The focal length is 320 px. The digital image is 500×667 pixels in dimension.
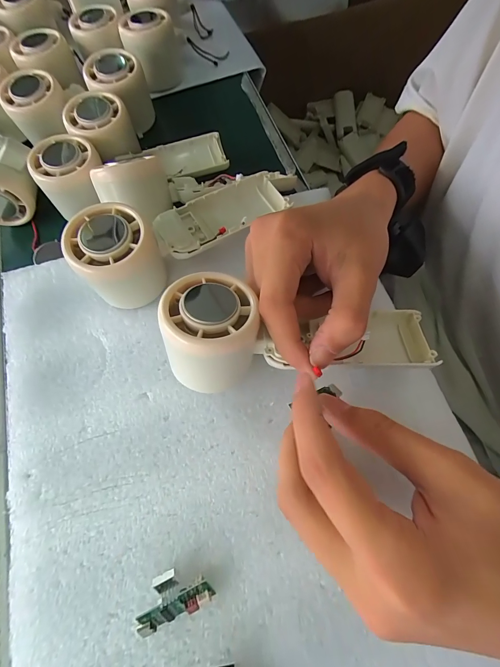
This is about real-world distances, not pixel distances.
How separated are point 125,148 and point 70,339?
7.46 inches

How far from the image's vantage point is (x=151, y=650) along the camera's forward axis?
16.0 cm

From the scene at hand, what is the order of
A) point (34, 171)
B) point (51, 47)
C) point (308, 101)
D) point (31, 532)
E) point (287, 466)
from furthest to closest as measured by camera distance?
point (308, 101) → point (51, 47) → point (34, 171) → point (31, 532) → point (287, 466)

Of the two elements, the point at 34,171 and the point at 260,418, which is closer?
the point at 260,418

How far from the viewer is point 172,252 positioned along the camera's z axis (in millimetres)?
227

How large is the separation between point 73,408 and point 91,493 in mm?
55

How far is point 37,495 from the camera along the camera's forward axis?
0.190 m

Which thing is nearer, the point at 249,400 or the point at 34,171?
the point at 249,400

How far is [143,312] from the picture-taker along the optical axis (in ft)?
0.781

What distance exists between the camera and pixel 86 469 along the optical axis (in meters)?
0.194

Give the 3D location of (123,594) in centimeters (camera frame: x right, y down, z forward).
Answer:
(-6.7, 13.9, 16.9)

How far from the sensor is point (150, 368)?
22.0 centimetres

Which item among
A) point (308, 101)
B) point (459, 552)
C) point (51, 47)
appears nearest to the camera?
point (459, 552)

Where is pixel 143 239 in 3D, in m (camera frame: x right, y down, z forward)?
(-0.066, -0.058, 0.198)

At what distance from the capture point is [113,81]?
0.296 m

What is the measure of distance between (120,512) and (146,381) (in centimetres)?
7.8

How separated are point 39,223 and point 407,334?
13.41 inches

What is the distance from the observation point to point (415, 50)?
26.14 inches

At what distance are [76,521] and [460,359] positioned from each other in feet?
1.090

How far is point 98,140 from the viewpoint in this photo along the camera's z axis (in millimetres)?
278

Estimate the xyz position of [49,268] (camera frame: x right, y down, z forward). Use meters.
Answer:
(-0.159, -0.051, 0.251)

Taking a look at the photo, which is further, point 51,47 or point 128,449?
point 51,47
